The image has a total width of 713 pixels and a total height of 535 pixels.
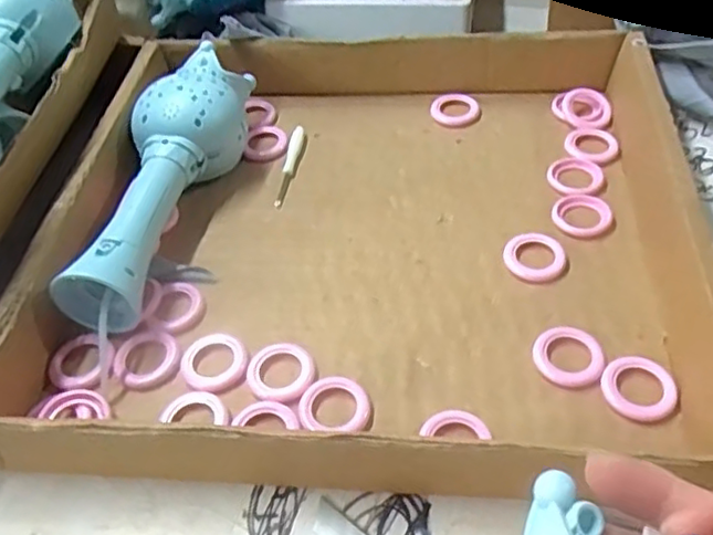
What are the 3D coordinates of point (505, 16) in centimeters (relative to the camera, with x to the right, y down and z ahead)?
(14.1, -23.8, 64.8)

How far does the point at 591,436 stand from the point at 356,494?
122 mm

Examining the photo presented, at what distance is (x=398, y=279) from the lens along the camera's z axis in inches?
16.86

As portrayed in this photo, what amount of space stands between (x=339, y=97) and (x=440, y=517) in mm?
363

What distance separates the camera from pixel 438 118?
21.16 inches

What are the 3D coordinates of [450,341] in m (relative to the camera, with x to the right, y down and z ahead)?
(0.054, 0.042, 0.392)

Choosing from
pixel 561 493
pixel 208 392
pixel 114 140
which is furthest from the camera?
pixel 114 140

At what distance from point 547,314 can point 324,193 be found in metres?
0.180

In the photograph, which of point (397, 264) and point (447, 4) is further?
point (447, 4)

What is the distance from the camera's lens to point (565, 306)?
402mm

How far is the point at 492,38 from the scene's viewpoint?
0.528 meters

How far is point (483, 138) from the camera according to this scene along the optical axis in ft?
1.701

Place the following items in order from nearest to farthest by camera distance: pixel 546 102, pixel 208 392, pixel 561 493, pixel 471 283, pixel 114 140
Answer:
1. pixel 561 493
2. pixel 208 392
3. pixel 471 283
4. pixel 114 140
5. pixel 546 102

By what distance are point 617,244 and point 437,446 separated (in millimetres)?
208

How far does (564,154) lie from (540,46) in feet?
0.314

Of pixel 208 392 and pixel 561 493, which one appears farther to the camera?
pixel 208 392

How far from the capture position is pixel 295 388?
1.227ft

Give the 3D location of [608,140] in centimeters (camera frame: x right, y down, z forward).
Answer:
(18.2, -9.2, 49.5)

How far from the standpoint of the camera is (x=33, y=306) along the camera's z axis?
0.380 meters

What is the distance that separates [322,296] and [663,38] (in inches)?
13.26

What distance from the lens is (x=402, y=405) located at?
367 mm

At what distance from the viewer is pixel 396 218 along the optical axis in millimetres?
466

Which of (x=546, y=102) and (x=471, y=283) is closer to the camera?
(x=471, y=283)
